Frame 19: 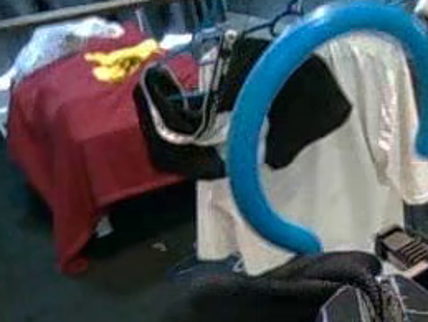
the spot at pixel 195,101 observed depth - 106 cm
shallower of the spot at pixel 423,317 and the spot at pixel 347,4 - The spot at pixel 423,317
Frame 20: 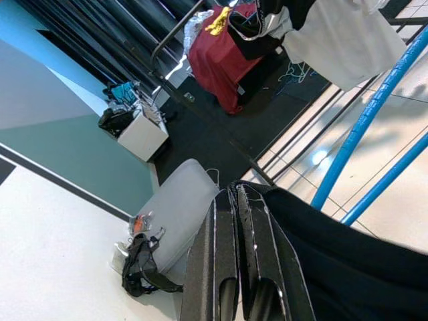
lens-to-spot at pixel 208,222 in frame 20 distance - 8 cm
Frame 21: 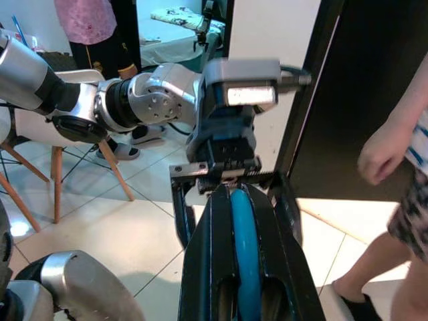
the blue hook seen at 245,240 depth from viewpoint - 7 cm
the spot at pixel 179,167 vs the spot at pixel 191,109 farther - The spot at pixel 191,109
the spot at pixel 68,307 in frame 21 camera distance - 40 cm
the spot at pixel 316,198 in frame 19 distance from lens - 108 cm
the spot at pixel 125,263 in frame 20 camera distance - 120 cm
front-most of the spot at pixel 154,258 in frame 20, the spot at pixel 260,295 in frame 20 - The spot at pixel 260,295 in frame 20
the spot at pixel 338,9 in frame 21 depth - 88 cm
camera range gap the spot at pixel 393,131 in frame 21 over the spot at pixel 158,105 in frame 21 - 29 cm
